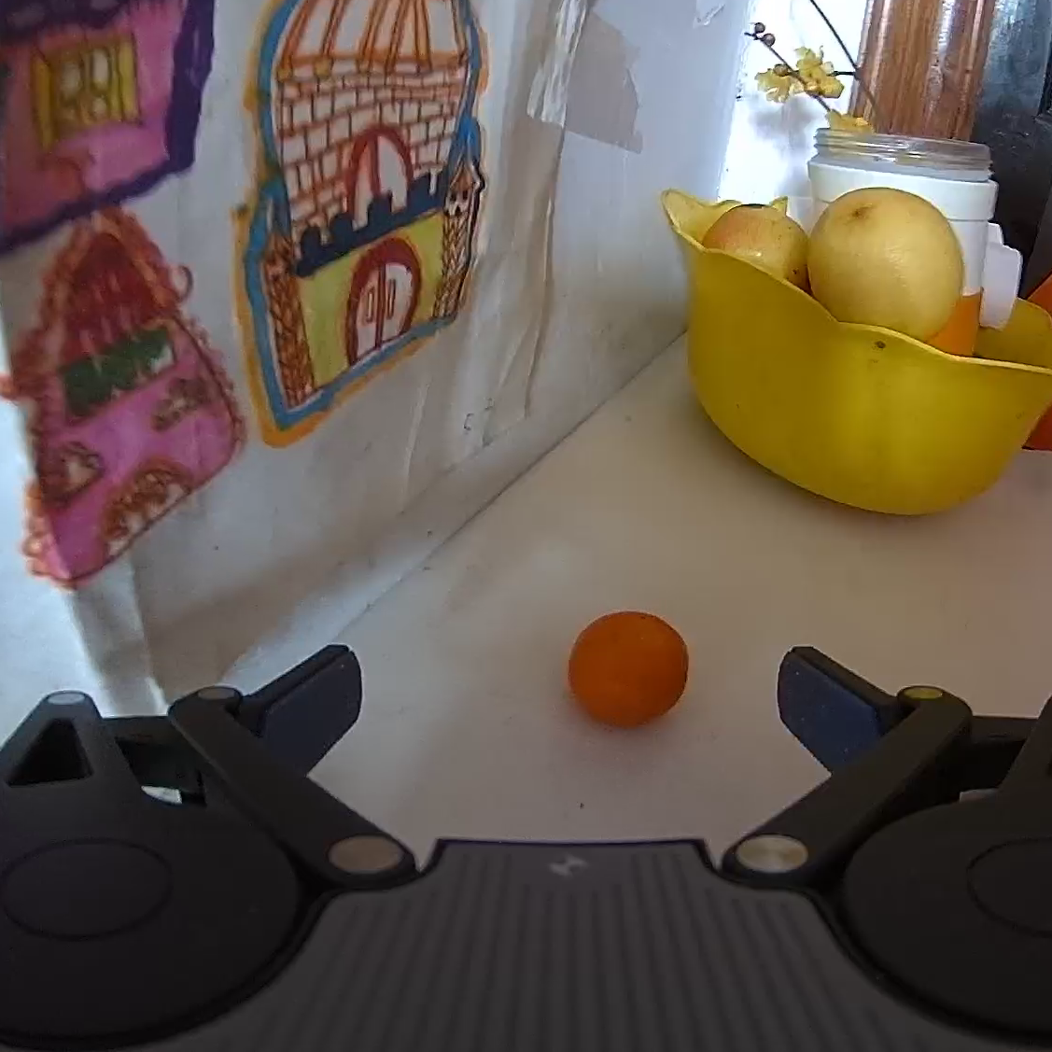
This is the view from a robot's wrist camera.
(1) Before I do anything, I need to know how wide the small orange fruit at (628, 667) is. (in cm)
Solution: The small orange fruit at (628, 667): about 3.4 cm.
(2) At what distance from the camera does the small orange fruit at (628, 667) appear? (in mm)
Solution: 181 mm, roughly.
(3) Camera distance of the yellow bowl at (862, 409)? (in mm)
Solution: That's 236 mm.
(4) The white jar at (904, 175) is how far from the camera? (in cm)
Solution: It's about 21.8 cm away.
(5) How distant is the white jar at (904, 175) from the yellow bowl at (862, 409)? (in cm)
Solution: approx 9.1 cm
